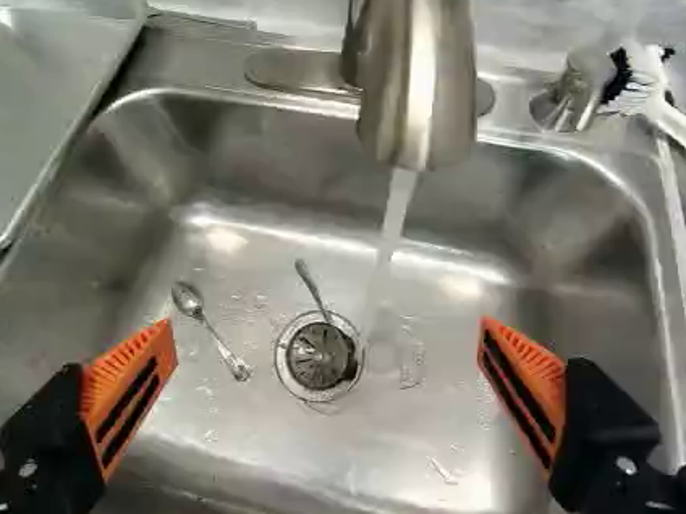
Tell me if point (x=581, y=432) is farther away than the sink at pixel (x=277, y=474).
Answer:
No.
Depth of point (x=382, y=335) from the viewer? (in cm)
Answer:
51.2 cm.
Is it the case that point (x=78, y=296) is closer to the camera than point (x=450, y=359)?
Answer:
Yes.
Point (x=384, y=104) vs point (x=607, y=210): is the first one farther from the camera?
Answer:
No.
How far away does point (x=677, y=264) sit from the point where this was shot? (in cm)
Answer:
32.7 cm.
In the actual world, the sink at pixel (x=277, y=474) is how far from point (x=450, y=359)? (in cm)
Answer:
24.8 cm.
